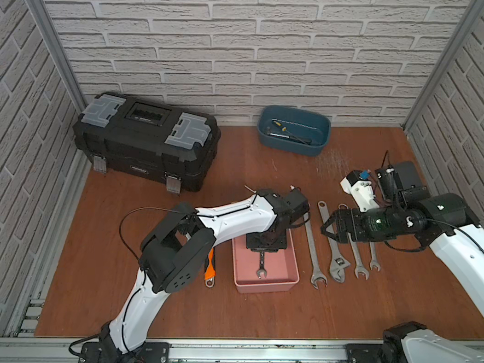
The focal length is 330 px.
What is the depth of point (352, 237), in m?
0.644
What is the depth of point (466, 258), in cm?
46.1
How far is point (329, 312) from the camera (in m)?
0.830
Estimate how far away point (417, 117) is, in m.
1.199
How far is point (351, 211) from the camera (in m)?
0.653
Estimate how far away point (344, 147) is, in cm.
116.9
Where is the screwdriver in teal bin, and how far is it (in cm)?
(285, 129), 120.3 cm
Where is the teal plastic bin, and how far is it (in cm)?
(299, 130), 121.4 cm
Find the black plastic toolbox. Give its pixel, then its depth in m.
(191, 141), 0.938 m
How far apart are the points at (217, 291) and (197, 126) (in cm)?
45.6
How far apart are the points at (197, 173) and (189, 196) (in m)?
0.119
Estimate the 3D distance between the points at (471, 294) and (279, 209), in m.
0.328
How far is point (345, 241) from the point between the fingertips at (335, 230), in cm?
9.3
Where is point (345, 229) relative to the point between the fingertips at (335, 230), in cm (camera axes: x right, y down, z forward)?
-0.9, -2.2, -9.2
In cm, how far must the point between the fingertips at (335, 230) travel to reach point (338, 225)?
9.7
